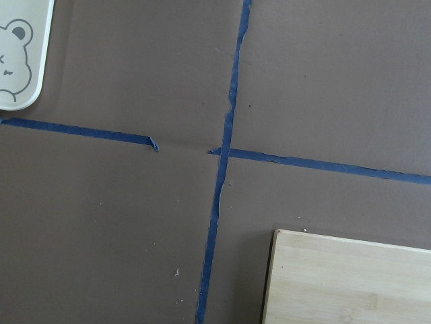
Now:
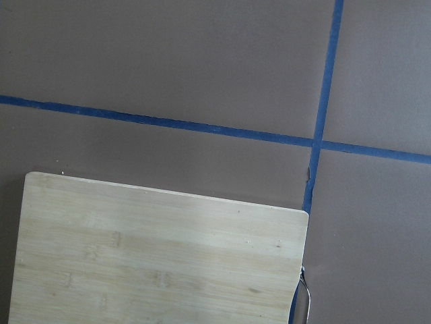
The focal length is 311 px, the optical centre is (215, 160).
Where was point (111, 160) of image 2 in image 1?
[355, 217]
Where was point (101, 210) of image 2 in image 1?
[356, 271]
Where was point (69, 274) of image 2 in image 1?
out of view
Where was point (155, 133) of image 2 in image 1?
[401, 188]
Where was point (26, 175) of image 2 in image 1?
[278, 234]
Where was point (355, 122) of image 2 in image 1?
out of view
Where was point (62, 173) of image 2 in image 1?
[305, 230]
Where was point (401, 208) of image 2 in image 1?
out of view
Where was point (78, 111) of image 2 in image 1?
[321, 166]
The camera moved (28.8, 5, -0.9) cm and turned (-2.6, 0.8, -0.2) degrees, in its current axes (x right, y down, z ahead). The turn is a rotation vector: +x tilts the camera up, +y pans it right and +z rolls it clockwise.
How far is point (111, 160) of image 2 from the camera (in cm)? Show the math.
Same point in image 1: (355, 217)
Lens distortion: small
Without the rotation = (355, 217) rotated by (2.6, -0.8, 0.2) degrees = (349, 203)
Parallax in x = 349 - 111 = 238 px
Pixels from centre = 349 - 215 = 134 px
Depth = (focal length * move right - pixels from centre * move ahead) / parallax = (311 * 28.8 - 134 * (-0.9)) / 238 = (8956.8 - (-120.6)) / 238 = 9077.4 / 238 = 38.1 cm
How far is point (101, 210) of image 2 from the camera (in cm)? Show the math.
Same point in image 1: (356, 271)
Lens distortion: small
Without the rotation = (356, 271) rotated by (2.6, -0.8, 0.2) degrees = (348, 255)
Parallax in x = 348 - 101 = 247 px
Pixels from centre = 348 - 215 = 133 px
Depth = (focal length * move right - pixels from centre * move ahead) / parallax = (311 * 28.8 - 133 * (-0.9)) / 247 = (8956.8 - (-119.7)) / 247 = 9076.5 / 247 = 36.7 cm
